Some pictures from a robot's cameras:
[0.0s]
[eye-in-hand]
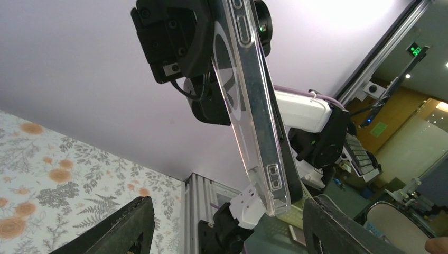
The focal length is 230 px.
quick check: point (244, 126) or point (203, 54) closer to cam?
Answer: point (244, 126)
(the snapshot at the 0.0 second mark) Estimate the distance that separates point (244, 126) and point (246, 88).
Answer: 24 mm
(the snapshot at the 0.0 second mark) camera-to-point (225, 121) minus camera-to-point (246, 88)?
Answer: 211 mm
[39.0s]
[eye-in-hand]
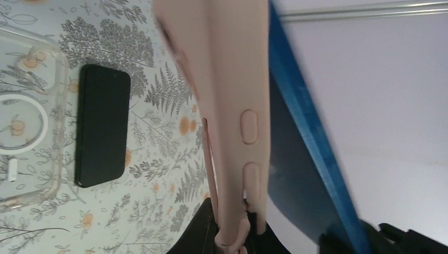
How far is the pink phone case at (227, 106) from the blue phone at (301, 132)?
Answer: 21 mm
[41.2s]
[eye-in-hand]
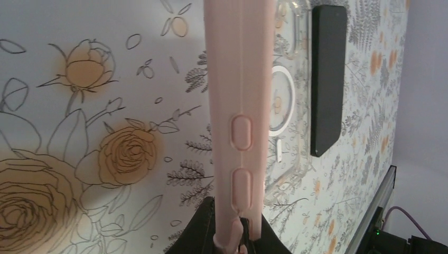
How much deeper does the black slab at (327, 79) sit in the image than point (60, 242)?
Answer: 142 mm
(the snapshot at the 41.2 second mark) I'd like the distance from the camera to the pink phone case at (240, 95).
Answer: 44 mm
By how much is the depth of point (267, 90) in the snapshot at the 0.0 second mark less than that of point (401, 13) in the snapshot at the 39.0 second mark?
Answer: 553 mm
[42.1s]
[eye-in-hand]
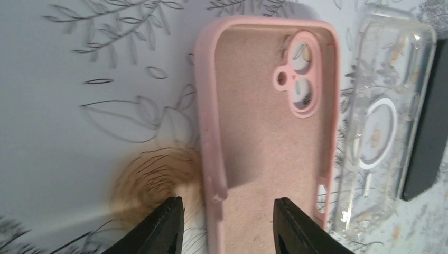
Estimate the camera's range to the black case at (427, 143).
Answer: 210 mm
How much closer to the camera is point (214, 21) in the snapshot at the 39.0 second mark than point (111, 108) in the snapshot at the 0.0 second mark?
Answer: 637 mm
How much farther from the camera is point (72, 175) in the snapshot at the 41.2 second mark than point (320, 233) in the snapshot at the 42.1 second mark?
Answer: 25 mm
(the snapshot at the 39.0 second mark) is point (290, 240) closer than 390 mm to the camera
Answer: nope
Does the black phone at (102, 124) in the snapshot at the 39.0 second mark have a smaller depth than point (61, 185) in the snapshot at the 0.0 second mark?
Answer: yep
